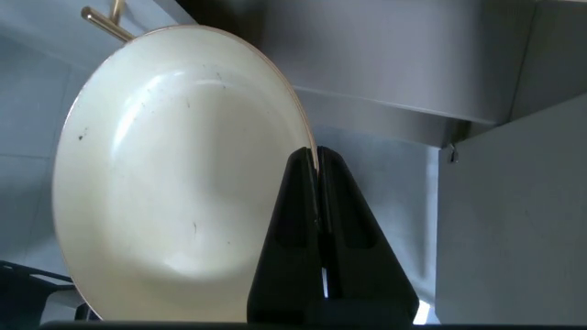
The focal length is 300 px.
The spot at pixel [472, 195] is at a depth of 19.0 inches.
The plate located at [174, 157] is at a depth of 6.8 inches.
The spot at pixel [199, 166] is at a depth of 6.7 inches.
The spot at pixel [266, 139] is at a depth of 6.1 inches.
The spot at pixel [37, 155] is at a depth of 23.7 inches.
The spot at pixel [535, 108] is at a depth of 14.3 inches.
